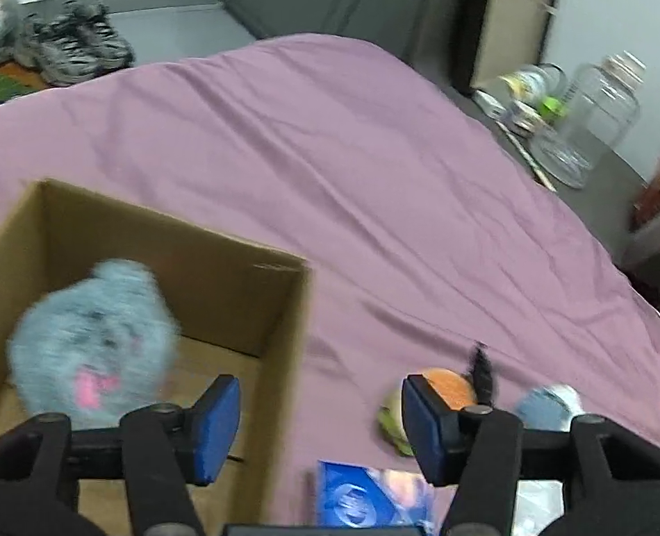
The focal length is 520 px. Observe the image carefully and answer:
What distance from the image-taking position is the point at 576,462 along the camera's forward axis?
7.9 centimetres

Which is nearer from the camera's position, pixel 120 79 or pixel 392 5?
pixel 120 79

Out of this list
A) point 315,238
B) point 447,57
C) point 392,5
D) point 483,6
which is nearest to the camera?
point 315,238

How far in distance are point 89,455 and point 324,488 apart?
18.5cm

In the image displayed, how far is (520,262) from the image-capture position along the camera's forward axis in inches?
18.59

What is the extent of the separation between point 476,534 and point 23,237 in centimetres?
23.5

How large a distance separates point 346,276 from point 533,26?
79.3 centimetres

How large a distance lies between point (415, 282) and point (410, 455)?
143 millimetres

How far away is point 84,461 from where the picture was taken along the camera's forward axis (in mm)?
85

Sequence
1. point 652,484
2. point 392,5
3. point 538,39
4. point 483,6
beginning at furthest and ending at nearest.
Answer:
1. point 392,5
2. point 538,39
3. point 483,6
4. point 652,484

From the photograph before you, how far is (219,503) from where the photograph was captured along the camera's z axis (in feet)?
0.781

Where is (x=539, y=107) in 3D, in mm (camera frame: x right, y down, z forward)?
(353, -269, 792)

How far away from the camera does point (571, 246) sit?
1.706 feet

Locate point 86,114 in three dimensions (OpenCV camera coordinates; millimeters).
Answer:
(-193, -122, 365)

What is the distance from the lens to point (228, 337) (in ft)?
0.924

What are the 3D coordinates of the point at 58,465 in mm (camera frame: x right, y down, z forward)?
(-45, 33, 73)

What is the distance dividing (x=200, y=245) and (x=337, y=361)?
0.416 feet

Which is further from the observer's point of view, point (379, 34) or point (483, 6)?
point (379, 34)

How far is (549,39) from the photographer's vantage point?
3.031 feet

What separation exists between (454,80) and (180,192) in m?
0.555

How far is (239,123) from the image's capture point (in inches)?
16.88

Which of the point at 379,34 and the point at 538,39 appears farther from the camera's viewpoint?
the point at 379,34

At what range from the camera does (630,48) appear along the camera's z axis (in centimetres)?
82.3
